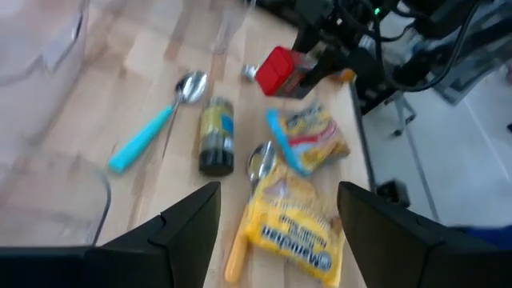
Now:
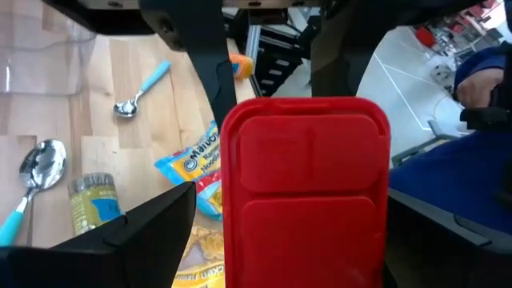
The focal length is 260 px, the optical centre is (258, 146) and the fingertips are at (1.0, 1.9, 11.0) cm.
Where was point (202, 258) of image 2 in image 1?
[285, 192]
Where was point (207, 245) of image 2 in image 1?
[292, 185]
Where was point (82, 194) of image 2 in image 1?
[214, 108]
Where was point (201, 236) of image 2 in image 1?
[288, 177]
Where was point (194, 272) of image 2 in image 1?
[277, 201]
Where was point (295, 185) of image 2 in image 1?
out of view
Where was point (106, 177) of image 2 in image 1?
[231, 104]
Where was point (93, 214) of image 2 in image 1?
[218, 122]
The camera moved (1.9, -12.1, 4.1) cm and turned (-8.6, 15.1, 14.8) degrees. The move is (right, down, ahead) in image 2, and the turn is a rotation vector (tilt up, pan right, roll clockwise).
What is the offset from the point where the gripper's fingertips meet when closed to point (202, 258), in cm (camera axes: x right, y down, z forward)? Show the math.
In image 1: (285, 192)
Lens distortion: small
Without the rotation = (285, 192) rotated by (8.6, -15.1, -14.8) degrees = (223, 153)
Parallax in y = 153 - 258 = -105 px
Pixels from centre = 153 - 146 = 7 px
Depth = (focal length * move down - pixels from centre * move ahead) / parallax = (260 * (-12.1) - 7 * 4.1) / (-105) = (-3146 - 28.7) / (-105) = -3174.7 / (-105) = 30.2 cm
Right of the camera = (x - centre x) * depth / focal length = (202 - 258) * 30.2 / 260 = -6.5 cm
Down from the camera = (y - centre y) * depth / focal length = (258 - 146) * 30.2 / 260 = 13.0 cm
Offset = (right, down, depth) - fingertips = (-6.5, 13.0, 30.2) - (1.0, 1.9, 11.0) = (-7.5, 11.1, 19.2) cm
Is that point where the fingertips would close? no
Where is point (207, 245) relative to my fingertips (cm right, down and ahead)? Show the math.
In image 1: (292, 185)
Lens distortion: small
Without the rotation = (292, 185) rotated by (8.6, -15.1, -14.8) degrees = (227, 145)
Parallax in y = 145 - 245 = -100 px
Pixels from centre = 145 - 146 = -1 px
Depth = (focal length * move down - pixels from centre * move ahead) / parallax = (260 * (-12.1) - (-1) * 4.1) / (-100) = (-3146 - (-4.1)) / (-100) = -3141.9 / (-100) = 31.4 cm
Right of the camera = (x - centre x) * depth / focal length = (207 - 258) * 31.4 / 260 = -6.2 cm
Down from the camera = (y - centre y) * depth / focal length = (245 - 146) * 31.4 / 260 = 12.0 cm
Offset = (right, down, depth) - fingertips = (-6.2, 12.0, 31.4) - (1.0, 1.9, 11.0) = (-7.2, 10.1, 20.4) cm
Is that point where the fingertips would close? no
